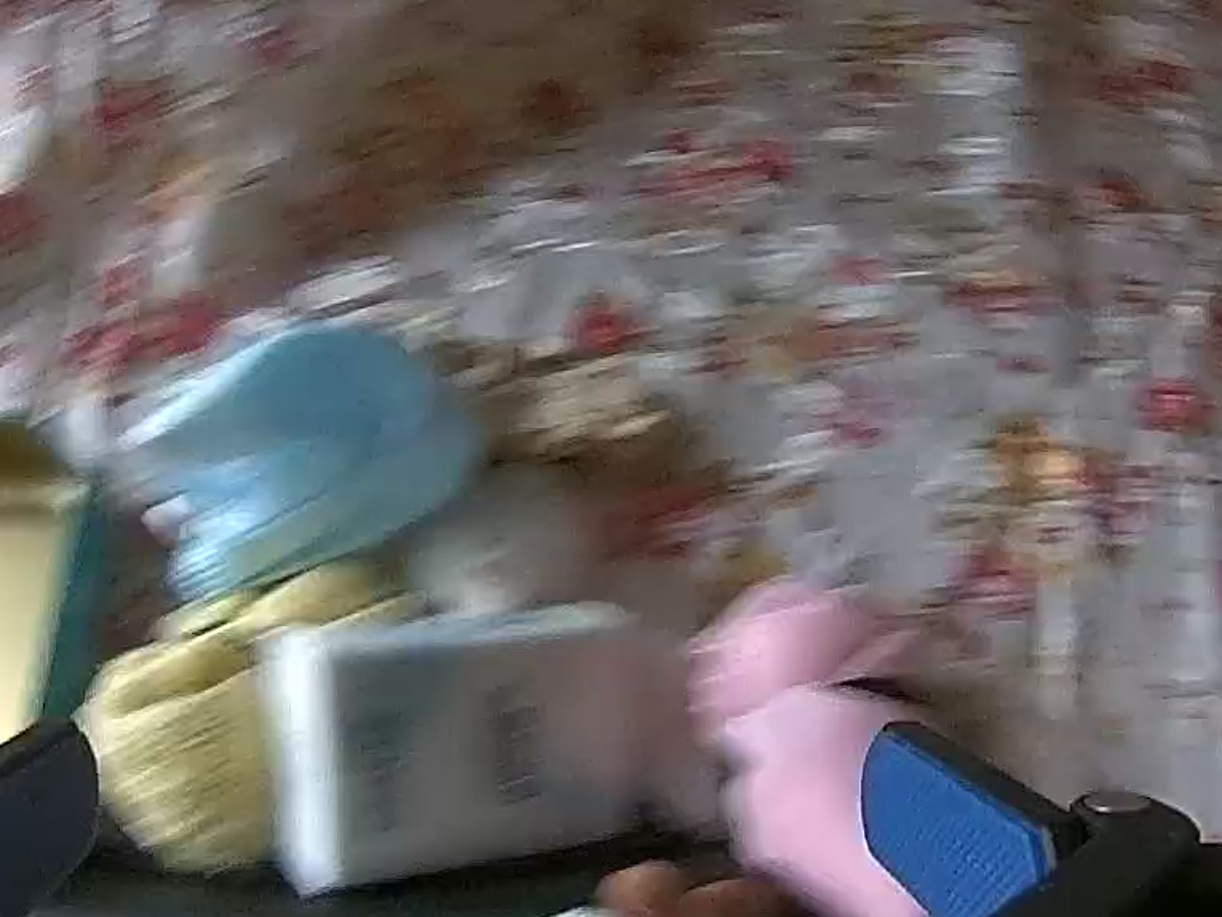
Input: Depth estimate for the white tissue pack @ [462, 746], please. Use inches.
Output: Approx. 8.9in
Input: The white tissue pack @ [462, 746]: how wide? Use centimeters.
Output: Approx. 4.9cm
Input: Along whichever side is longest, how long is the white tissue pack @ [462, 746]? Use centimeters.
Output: Approx. 7.8cm
